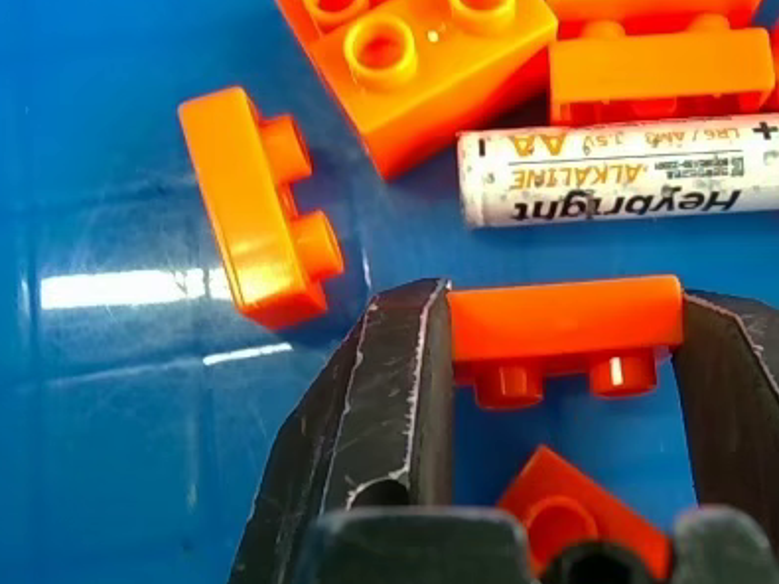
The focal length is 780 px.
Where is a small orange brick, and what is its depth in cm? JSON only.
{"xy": [568, 330], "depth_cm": 10.0}
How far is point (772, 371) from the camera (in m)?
0.08
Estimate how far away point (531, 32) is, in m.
0.10
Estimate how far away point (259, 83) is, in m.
0.12
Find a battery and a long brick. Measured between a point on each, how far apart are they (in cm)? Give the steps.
Battery: pixel (630, 170), depth ≈ 10.3 cm
Long brick: pixel (663, 70), depth ≈ 10.4 cm
Offset in the image plane ≈ 1.4 cm
Depth offset = 10.4 - 10.3 = 0.1 cm
Distance = √(offset in the image plane² + depth offset²) = √(1.4² + 0.1²) = 1.4 cm
